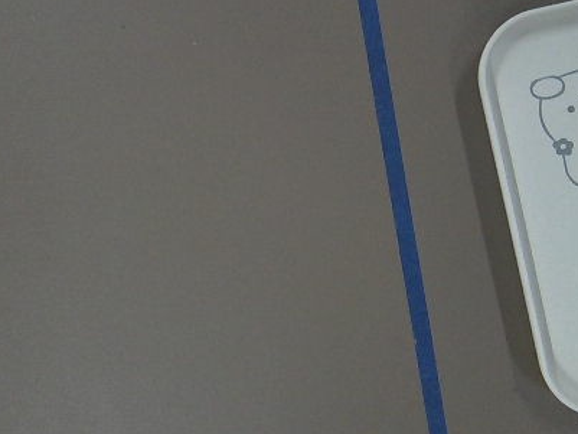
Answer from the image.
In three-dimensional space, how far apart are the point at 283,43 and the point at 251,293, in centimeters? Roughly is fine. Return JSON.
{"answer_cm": 14}
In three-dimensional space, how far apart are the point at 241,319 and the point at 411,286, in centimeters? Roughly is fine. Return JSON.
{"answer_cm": 9}
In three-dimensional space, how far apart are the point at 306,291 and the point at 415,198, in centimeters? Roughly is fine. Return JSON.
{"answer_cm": 8}
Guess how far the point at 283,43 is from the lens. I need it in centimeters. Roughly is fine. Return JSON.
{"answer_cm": 36}
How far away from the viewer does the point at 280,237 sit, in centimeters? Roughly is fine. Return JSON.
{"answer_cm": 37}
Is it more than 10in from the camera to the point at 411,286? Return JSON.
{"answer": true}
